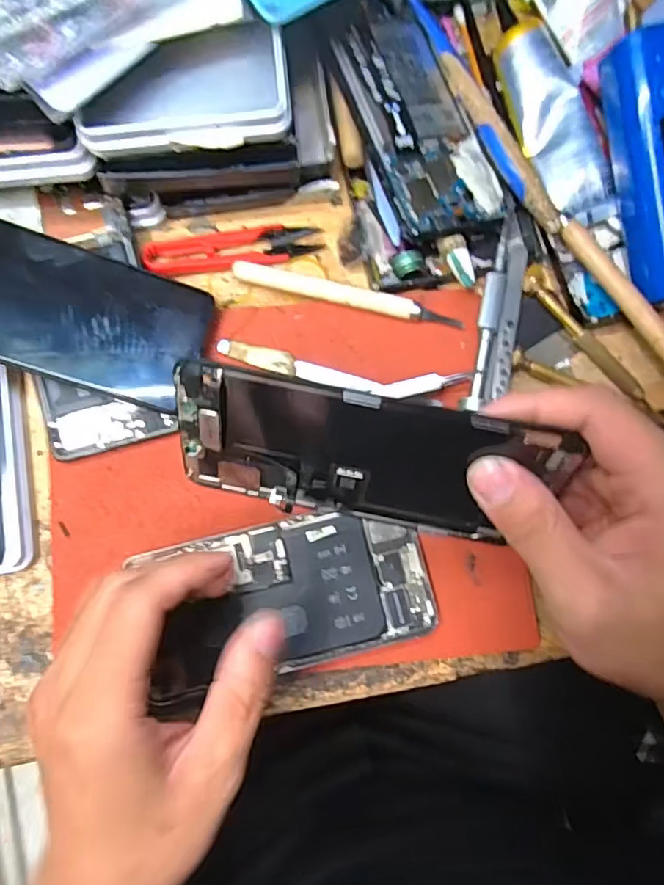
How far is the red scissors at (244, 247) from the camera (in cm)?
32.0
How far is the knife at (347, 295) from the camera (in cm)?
31.2
